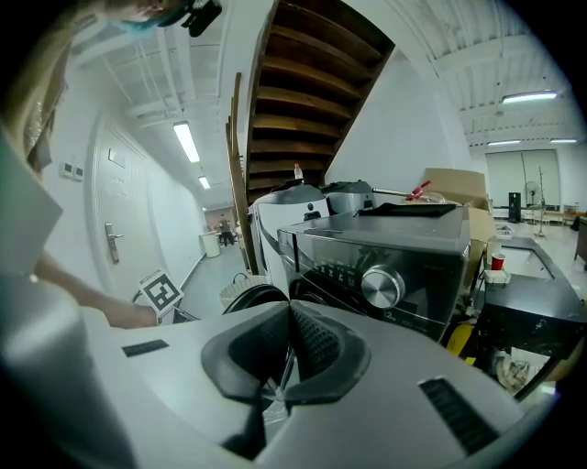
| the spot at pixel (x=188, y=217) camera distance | 9.9 feet. |
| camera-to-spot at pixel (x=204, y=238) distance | 11.5 feet. |
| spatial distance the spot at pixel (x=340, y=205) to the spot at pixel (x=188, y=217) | 11.6 feet. |
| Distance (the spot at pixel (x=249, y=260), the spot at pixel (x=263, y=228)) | 3.3 feet. |
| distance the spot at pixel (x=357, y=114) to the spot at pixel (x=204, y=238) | 13.9 feet. |
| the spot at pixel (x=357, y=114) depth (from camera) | 4.2 feet. |
